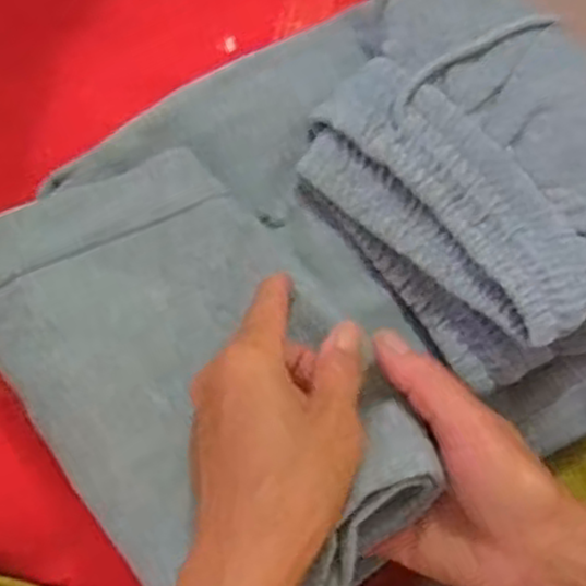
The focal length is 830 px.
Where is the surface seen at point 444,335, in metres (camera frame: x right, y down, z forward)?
(0.078, 0.022, 0.421)

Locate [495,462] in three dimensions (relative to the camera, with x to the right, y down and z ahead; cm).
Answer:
(8.6, 7.2, 34.7)

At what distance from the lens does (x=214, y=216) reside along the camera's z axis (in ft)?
1.400

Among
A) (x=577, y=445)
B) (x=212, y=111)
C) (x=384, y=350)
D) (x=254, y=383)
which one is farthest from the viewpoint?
(x=212, y=111)

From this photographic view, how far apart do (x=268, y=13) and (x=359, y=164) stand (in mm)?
128

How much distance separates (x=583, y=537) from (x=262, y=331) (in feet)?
0.522

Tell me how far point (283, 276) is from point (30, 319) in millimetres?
119

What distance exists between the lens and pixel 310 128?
0.456 metres

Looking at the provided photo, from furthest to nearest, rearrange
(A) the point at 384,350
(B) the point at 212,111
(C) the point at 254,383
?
(B) the point at 212,111 > (A) the point at 384,350 > (C) the point at 254,383

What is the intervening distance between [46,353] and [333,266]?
0.496 ft

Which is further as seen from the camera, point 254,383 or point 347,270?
point 347,270

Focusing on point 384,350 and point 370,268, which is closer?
point 384,350

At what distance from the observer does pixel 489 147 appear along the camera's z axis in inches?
16.09

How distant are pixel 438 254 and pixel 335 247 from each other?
60mm

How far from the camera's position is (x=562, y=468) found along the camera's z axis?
0.413m

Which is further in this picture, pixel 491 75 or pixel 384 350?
pixel 491 75

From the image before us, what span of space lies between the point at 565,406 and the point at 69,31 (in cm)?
36.1

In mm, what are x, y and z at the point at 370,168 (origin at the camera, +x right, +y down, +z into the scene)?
(41, -64, 430)

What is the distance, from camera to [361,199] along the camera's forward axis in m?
0.430

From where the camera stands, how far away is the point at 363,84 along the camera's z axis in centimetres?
43.2

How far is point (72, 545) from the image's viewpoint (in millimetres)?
459

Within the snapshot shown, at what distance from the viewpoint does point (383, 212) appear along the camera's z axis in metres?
0.426

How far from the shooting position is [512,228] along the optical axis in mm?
396
